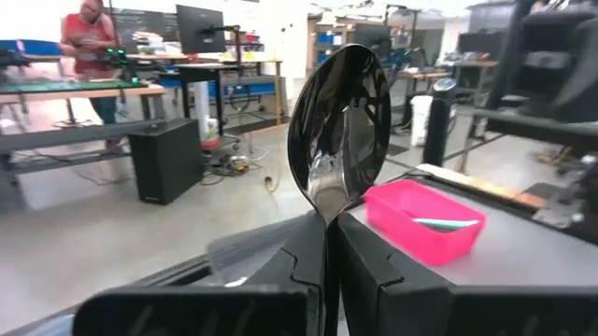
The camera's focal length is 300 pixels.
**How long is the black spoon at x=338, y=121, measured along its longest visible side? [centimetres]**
5.4

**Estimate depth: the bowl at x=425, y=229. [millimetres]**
471

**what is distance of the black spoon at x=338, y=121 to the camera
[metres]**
0.101

